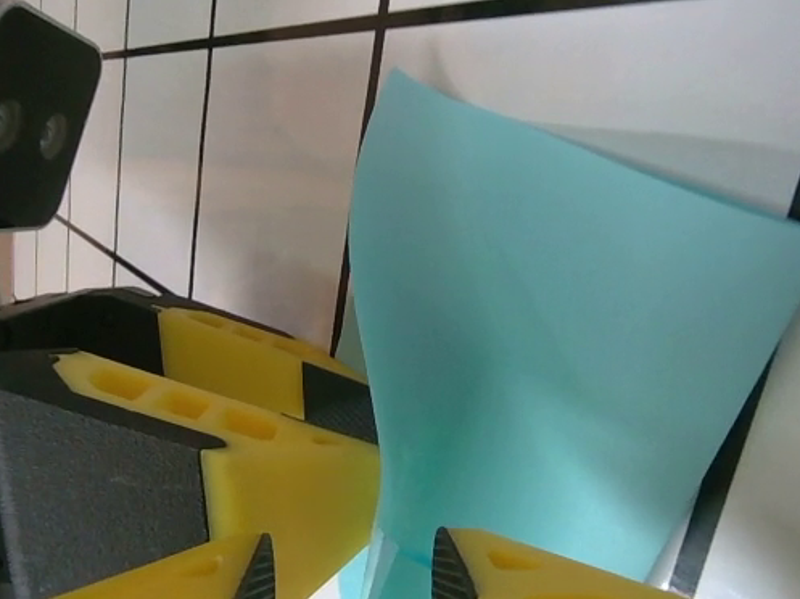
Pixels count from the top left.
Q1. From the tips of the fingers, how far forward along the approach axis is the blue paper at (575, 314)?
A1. Around 3.6 centimetres

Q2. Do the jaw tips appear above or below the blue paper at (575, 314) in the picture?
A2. Below

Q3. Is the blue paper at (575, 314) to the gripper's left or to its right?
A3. Right

